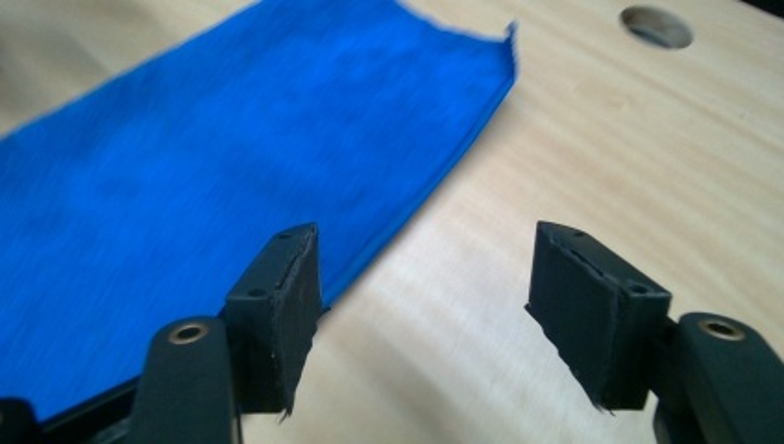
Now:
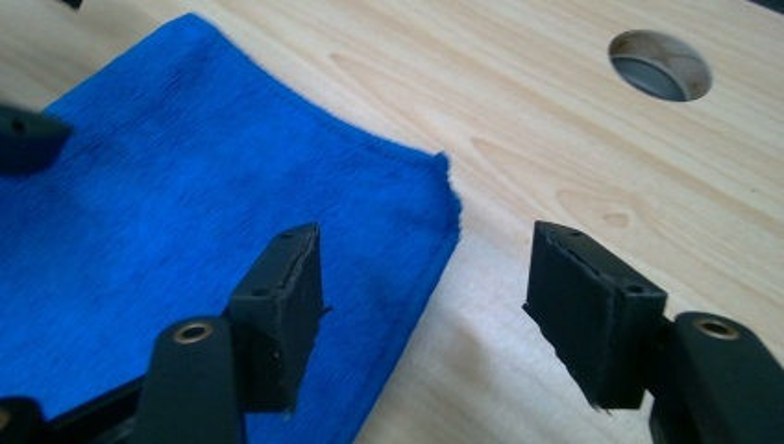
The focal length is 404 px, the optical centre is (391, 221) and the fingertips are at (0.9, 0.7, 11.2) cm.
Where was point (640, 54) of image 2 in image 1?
[645, 25]
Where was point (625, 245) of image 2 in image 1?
[620, 118]
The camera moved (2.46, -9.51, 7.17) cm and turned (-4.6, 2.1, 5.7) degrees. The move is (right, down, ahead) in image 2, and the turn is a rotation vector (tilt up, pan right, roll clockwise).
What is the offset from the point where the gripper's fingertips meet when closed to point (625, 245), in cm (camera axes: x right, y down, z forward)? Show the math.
Match in image 1: (620, 118)
Lens distortion: small
Without the rotation = (620, 118) rotated by (4.6, -2.1, -5.7) degrees = (594, 63)
Parallax in y = 63 − 245 = -182 px
Pixels from centre = 63 − 221 = -158 px
Depth = (focal length × move down − pixels from centre × move ahead) ÷ parallax = (404 × (-9.51) − (-158) × 7.17) ÷ (-182) = (-3842.04 − (-1132.86)) ÷ (-182) = -2709.18 ÷ (-182) = 14.9 cm
Right of the camera = (x − centre x) × depth ÷ focal length = (625 − 391) × 14.9 ÷ 404 = 8.6 cm
Down from the camera = (y − centre y) × depth ÷ focal length = (245 − 221) × 14.9 ÷ 404 = 0.9 cm
Offset = (right, down, depth) − fingertips = (8.6, 0.9, 14.9) − (0.9, 0.7, 11.2) = (7.7, 0.2, 3.7) cm
Would the fingertips close on that exact spot? no
